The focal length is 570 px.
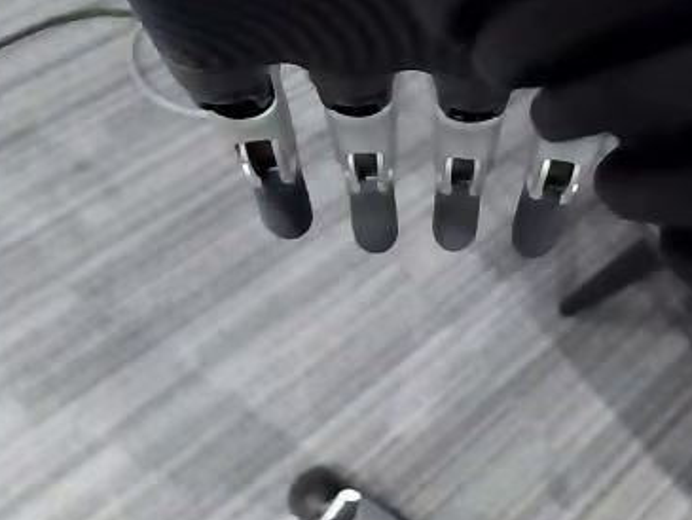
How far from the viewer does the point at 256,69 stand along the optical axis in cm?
11.1

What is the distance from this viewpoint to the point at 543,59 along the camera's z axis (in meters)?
0.071

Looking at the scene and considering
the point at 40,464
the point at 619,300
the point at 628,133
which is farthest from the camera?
the point at 619,300

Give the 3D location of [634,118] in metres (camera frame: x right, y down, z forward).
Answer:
(0.035, -0.017, 0.069)

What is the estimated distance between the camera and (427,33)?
85mm

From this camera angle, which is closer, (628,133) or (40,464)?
(628,133)

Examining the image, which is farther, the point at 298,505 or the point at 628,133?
the point at 298,505

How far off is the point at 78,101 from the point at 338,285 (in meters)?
0.357

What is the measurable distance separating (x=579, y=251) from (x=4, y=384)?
0.666 meters

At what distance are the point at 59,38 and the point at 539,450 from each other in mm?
732

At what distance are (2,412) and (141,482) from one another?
15.0cm

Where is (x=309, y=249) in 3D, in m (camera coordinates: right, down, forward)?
(-0.040, -0.010, 0.694)

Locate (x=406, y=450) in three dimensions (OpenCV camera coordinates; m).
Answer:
(0.067, 0.213, 0.619)

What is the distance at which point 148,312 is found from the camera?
2.138ft

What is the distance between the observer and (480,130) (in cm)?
15.0

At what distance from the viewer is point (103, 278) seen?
66.1 centimetres

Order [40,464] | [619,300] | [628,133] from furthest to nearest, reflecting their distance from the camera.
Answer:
[619,300], [40,464], [628,133]

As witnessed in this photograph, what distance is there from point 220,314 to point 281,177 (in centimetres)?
51.9

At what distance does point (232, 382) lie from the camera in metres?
0.631

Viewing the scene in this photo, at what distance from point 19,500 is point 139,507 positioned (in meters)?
0.109

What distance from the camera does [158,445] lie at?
60.2cm

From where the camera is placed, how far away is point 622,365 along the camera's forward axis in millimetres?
676
